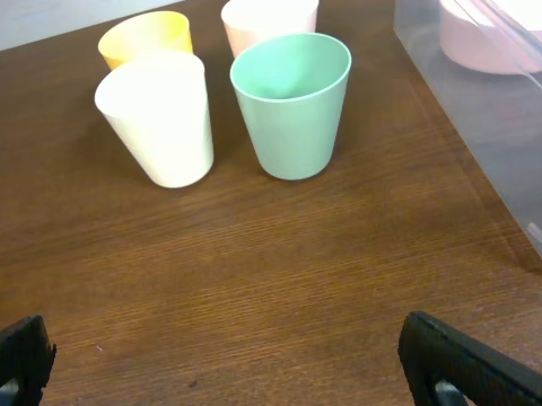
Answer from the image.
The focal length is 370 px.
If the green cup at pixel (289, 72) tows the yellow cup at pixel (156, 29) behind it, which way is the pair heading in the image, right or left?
right
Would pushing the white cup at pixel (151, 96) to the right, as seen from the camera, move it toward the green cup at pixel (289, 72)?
yes
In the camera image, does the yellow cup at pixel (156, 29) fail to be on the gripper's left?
no
